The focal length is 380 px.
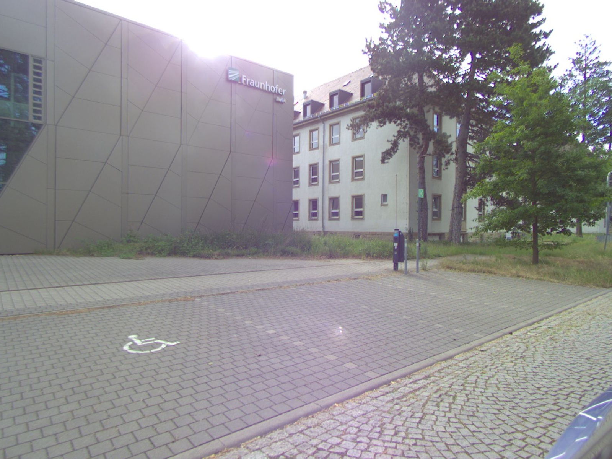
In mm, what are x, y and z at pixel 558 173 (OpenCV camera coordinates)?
(9214, -1997, 14393)

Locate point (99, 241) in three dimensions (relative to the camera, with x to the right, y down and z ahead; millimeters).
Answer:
(-8214, 476, 14687)

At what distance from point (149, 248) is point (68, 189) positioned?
398 centimetres

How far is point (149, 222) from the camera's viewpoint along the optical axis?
55.5ft

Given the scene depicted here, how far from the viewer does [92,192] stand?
1537cm

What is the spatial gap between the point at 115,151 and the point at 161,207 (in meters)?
3.03

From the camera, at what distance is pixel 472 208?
37126 mm

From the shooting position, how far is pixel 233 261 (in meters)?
13.6

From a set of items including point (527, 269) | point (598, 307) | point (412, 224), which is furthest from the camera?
point (412, 224)

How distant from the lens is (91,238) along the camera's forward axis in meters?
15.4

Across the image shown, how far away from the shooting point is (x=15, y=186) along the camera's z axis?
44.7 feet

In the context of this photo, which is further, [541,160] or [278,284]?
[541,160]

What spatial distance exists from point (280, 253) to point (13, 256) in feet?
32.0

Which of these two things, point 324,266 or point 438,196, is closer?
point 324,266

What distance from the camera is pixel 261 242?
16840 millimetres

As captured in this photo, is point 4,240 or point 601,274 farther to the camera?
point 4,240

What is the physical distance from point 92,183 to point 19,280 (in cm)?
766

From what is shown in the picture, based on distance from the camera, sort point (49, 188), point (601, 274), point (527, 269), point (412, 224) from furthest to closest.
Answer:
point (412, 224)
point (49, 188)
point (527, 269)
point (601, 274)

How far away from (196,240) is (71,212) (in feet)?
16.8

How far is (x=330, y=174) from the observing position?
121ft

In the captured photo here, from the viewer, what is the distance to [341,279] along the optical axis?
10.8 m

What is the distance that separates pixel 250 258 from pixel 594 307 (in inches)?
412

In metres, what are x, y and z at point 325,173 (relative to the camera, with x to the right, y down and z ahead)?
(1.89, -5.27, 37.31)
